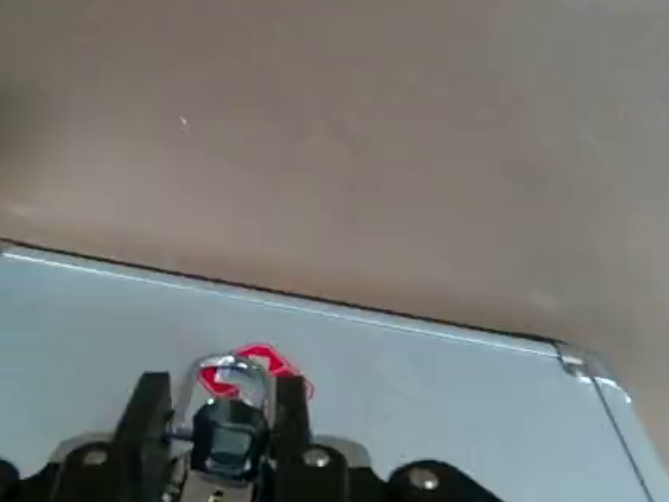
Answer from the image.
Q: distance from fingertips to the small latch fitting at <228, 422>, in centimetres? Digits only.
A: 2.4
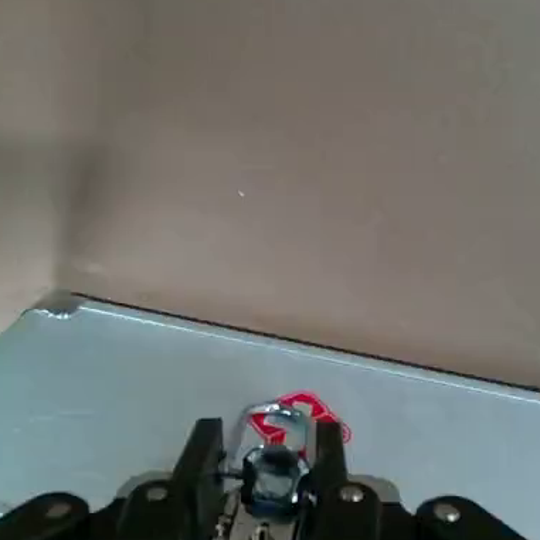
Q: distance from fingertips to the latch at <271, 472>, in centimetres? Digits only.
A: 2.3
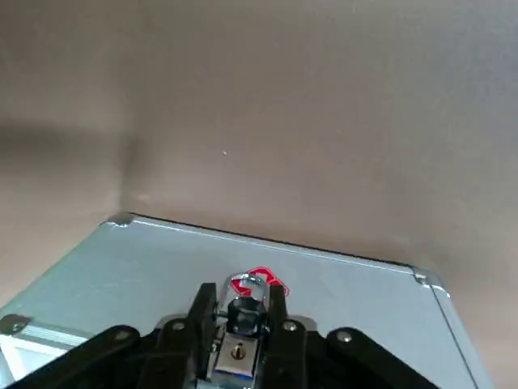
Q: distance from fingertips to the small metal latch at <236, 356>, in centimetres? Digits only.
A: 3.5
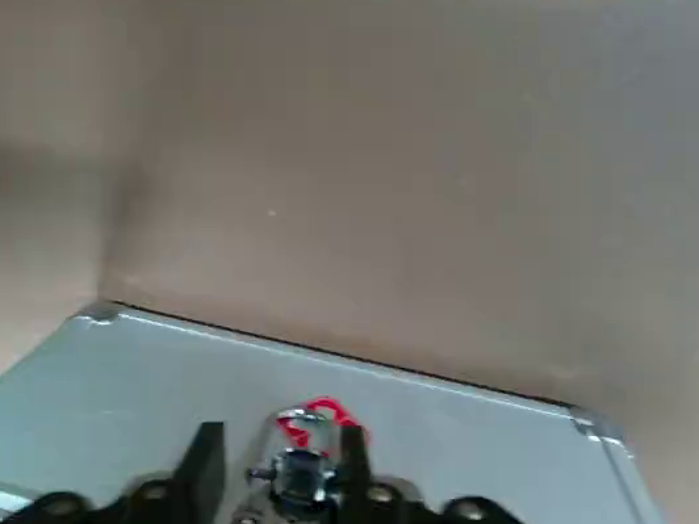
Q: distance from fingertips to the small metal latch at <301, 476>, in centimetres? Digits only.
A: 1.0
